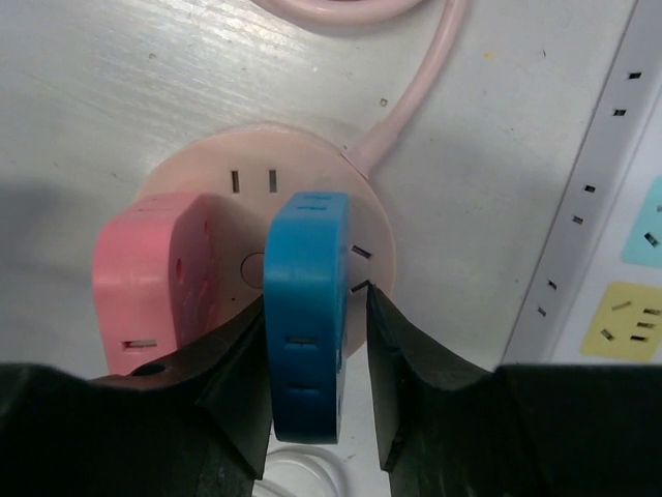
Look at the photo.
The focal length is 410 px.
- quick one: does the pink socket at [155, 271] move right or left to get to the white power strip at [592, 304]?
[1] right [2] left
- 1
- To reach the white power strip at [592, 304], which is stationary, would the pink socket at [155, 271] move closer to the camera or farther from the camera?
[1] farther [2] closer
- 1
